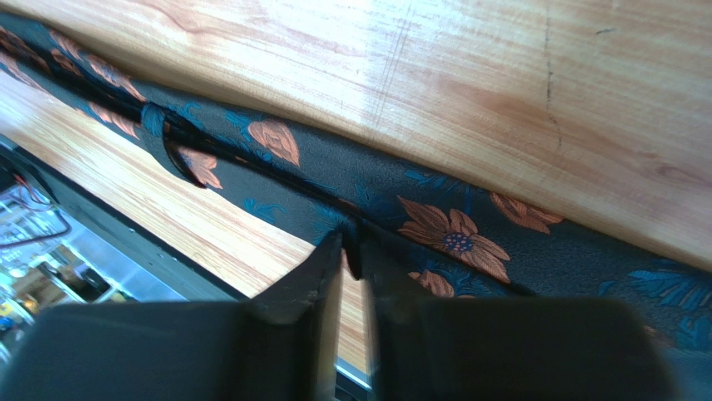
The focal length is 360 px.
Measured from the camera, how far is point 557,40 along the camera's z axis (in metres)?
0.071

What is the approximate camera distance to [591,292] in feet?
0.337

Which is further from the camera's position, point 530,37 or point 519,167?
point 519,167

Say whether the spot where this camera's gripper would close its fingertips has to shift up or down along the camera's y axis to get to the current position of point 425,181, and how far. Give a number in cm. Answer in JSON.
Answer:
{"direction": "up", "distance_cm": 2.3}

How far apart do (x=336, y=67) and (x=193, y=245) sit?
258mm

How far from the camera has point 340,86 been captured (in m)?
0.109

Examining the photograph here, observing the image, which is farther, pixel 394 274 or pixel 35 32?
pixel 35 32

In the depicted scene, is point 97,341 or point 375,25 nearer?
point 97,341

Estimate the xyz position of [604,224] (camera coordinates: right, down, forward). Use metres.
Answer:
(0.065, 0.007, 0.092)

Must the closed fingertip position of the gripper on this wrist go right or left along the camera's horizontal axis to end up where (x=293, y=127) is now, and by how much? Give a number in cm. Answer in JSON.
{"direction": "left", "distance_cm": 2.0}

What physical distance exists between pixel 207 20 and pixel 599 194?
5.14 inches

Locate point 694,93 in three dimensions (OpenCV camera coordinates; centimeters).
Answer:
(6.3, -1.9, 6.5)

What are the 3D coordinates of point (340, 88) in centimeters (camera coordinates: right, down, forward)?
(-0.3, -3.4, 11.0)

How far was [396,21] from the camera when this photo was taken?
87 millimetres

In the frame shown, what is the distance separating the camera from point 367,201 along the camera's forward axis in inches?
5.18

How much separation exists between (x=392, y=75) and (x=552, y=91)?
0.039m

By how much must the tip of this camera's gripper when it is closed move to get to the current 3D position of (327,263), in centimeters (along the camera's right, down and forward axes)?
(-0.6, 0.2, -4.3)

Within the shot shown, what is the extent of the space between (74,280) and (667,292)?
5029 millimetres

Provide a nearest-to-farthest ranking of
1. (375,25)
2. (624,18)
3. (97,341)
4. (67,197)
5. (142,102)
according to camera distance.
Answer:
1. (97,341)
2. (624,18)
3. (375,25)
4. (142,102)
5. (67,197)

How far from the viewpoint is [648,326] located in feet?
0.323

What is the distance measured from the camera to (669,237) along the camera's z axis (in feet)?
0.279

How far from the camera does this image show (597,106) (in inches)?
2.96

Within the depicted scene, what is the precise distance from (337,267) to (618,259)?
8.3 centimetres

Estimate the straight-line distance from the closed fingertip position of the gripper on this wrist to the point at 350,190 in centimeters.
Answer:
2.6

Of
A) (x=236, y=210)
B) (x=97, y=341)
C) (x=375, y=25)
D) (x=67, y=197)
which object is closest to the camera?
(x=97, y=341)

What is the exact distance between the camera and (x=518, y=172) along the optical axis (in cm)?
9.6

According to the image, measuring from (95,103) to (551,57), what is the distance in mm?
218
